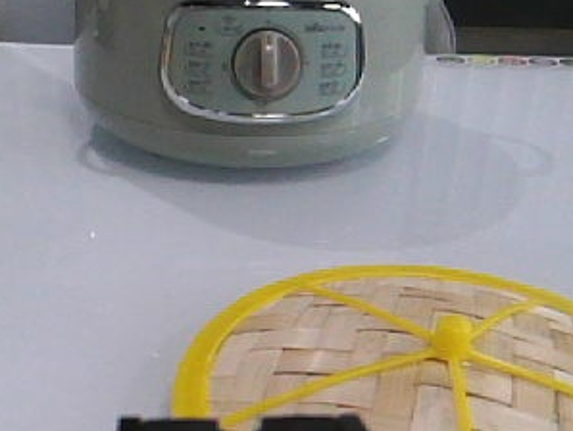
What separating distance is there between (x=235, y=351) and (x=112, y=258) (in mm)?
138

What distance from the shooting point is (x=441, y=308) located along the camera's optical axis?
0.421 metres

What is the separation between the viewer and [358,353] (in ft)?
1.261

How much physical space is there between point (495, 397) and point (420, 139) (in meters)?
0.359

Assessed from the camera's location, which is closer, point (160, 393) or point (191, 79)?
point (160, 393)

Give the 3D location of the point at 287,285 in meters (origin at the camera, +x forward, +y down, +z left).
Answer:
(0.460, 0.034, 0.000)

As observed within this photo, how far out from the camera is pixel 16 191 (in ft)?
1.910

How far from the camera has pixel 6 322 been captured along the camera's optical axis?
45.2 centimetres

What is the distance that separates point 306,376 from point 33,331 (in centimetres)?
14.7

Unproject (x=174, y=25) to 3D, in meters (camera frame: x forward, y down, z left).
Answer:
(0.553, -0.111, 0.066)

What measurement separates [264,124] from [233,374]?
21.9 centimetres

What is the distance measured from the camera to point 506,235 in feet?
1.869

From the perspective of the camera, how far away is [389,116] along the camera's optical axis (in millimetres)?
621

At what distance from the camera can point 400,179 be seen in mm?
632

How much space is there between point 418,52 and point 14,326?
32.6 centimetres

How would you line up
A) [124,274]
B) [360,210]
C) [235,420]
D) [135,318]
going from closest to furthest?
[235,420], [135,318], [124,274], [360,210]

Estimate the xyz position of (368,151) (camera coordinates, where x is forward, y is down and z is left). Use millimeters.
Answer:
(672, -45, -57)

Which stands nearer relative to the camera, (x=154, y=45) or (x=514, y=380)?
(x=514, y=380)

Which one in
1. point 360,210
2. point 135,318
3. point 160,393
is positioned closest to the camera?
point 160,393

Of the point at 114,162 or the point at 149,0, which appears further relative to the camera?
the point at 114,162

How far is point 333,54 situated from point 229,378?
0.247 metres

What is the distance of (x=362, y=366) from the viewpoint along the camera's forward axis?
374 millimetres

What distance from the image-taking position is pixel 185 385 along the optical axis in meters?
0.382
